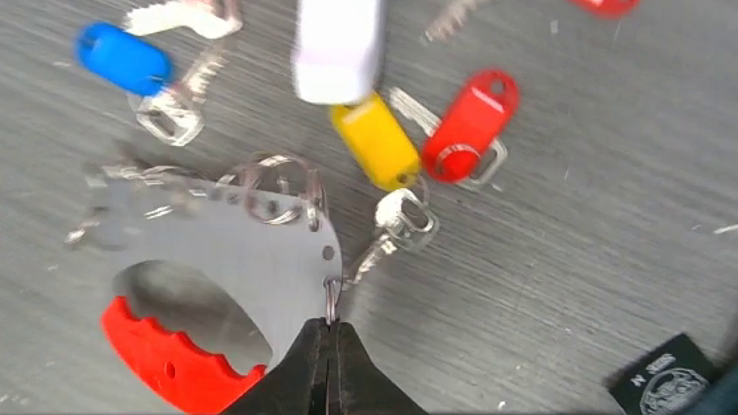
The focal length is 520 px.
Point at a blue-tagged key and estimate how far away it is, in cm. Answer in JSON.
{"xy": [111, 52], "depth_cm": 22.7}
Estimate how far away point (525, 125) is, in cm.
20.3
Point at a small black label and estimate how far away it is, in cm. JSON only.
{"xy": [668, 379], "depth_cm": 20.2}
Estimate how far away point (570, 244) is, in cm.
20.6
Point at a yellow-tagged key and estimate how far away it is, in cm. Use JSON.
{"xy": [367, 127], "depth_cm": 21.1}
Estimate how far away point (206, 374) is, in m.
0.189
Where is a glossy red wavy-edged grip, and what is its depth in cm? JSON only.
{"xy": [194, 379], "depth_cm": 19.2}
